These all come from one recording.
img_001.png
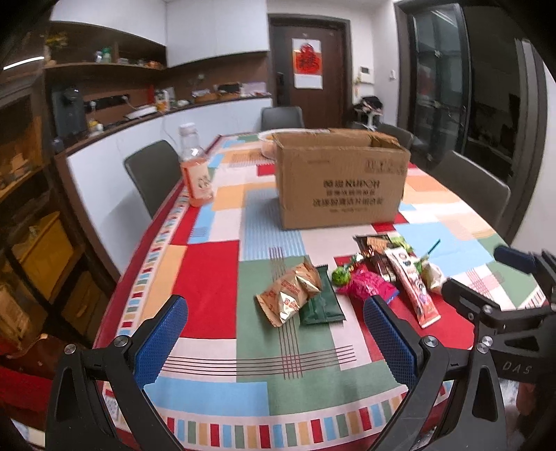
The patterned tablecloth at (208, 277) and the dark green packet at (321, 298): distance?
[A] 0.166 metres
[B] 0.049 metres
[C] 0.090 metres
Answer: [A]
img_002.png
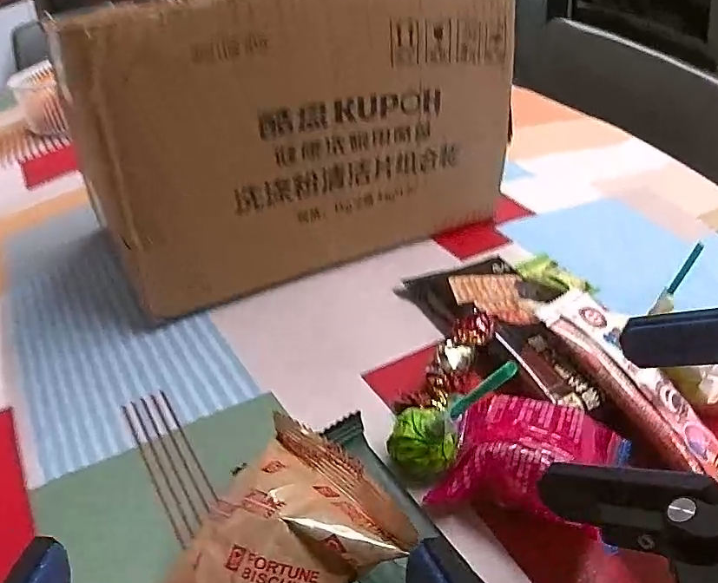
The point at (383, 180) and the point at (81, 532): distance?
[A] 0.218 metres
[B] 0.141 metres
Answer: [A]
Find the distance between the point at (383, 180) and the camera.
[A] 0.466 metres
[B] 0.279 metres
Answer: [B]
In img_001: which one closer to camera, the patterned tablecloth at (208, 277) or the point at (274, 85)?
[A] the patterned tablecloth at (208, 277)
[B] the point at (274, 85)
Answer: [A]
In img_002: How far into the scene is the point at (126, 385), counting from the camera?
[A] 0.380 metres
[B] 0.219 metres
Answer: [B]
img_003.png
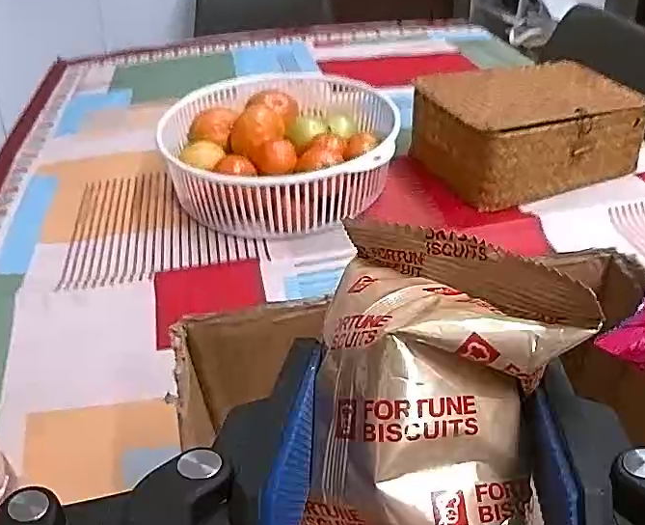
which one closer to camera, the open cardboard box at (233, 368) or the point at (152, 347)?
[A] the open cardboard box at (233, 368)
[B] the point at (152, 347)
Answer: [A]
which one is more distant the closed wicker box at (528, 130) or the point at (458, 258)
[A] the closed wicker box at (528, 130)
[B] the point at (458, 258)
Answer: [A]
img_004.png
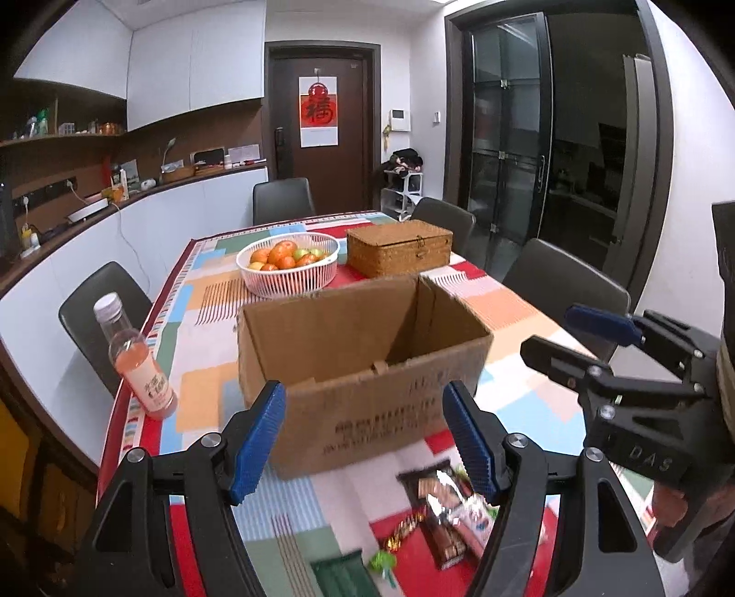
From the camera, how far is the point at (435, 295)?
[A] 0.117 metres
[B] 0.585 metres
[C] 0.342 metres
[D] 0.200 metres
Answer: [C]
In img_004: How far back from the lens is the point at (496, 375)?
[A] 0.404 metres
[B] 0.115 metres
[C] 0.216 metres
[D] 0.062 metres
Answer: [A]
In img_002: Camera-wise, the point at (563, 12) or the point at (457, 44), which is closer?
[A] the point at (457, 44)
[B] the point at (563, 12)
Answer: [A]
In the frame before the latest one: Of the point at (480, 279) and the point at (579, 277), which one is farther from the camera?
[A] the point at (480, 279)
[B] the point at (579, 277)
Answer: [B]
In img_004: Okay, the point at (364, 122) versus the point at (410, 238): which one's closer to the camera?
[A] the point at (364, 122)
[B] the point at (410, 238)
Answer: [B]
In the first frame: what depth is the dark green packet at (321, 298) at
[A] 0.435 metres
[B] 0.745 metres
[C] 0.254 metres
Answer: [C]
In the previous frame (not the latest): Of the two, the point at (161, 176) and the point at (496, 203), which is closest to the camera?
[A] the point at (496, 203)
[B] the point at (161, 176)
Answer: [A]
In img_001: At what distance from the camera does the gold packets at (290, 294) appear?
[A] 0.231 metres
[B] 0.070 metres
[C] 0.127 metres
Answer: [A]
